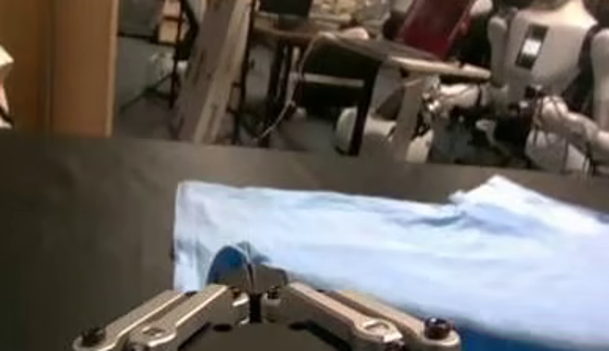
Which sits closer to the camera, the surface at <208, 175> or the surface at <68, 214>, in this frame?
=> The surface at <68, 214>
From where this photo was taken, how far away is the surface at <239, 107>? A rough figure will do.
=> Approximately 2344 millimeters
Which one's further back, the surface at <320, 199> or the surface at <54, 180>?
=> The surface at <320, 199>
